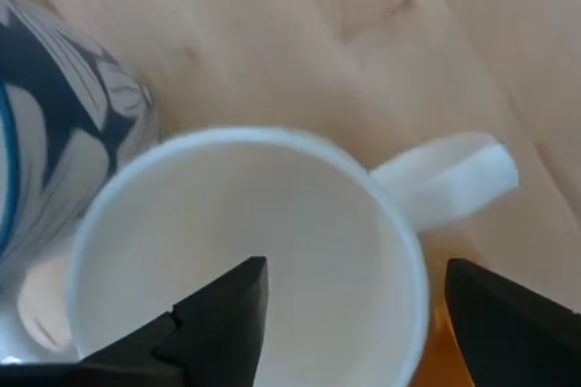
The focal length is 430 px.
Q1. If someone pokes the right side of the light blue mug at (23, 116) from the camera's perspective, does it slide closer or farther with respect to the handle at (444, 178)?
A1. Farther

Q2. If the white cup at (237, 194) were shoved sideways into the light blue mug at (23, 116), which side of the white cup at (237, 194) would take the hit, left or right, as the camera sees it?
A2. Left

Q3. If something moved straight from the lens to each object at the same pace, which trip, to the white cup at (237, 194) or the light blue mug at (23, 116), would be slower?
A3. The white cup

Q4. Consider two claims. First: the light blue mug at (23, 116) is farther from the lens than the white cup at (237, 194). Second: the white cup at (237, 194) is farther from the lens than the light blue mug at (23, 116). Which one is wrong, the first claim or the second claim?
A4. The first claim

Q5. Approaching the white cup at (237, 194) to sweep it over to the handle at (444, 178): come at it from the right or left, in camera terms?
A5. Left

